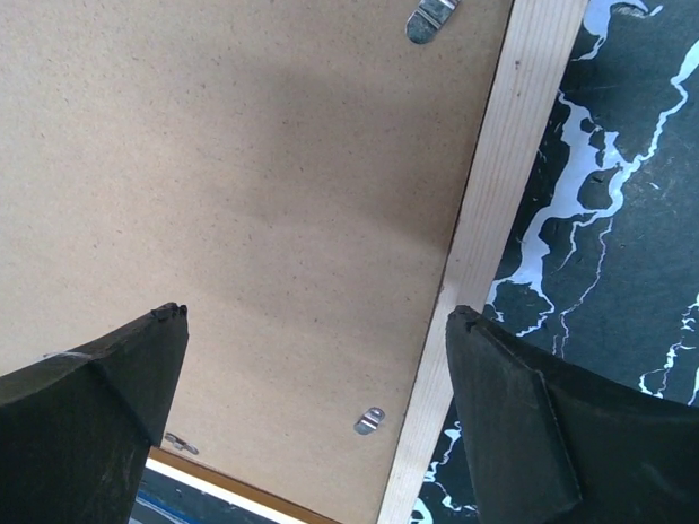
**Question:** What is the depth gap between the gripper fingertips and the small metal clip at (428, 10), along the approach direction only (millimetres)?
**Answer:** ~50 millimetres

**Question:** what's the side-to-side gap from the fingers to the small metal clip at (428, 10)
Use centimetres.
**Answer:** 3.2 centimetres right

